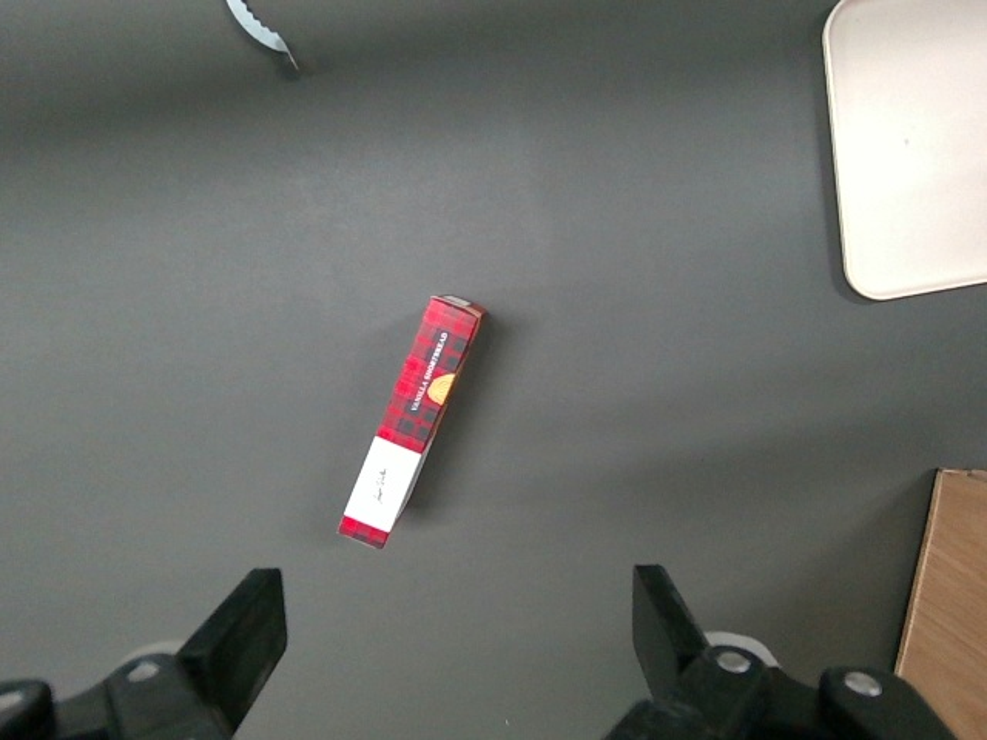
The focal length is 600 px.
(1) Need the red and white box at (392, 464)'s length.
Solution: About 0.217m.
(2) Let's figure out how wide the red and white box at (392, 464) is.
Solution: About 0.042m.
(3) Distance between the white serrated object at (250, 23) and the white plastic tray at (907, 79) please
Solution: About 0.568m.
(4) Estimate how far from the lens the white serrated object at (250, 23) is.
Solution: About 0.510m.
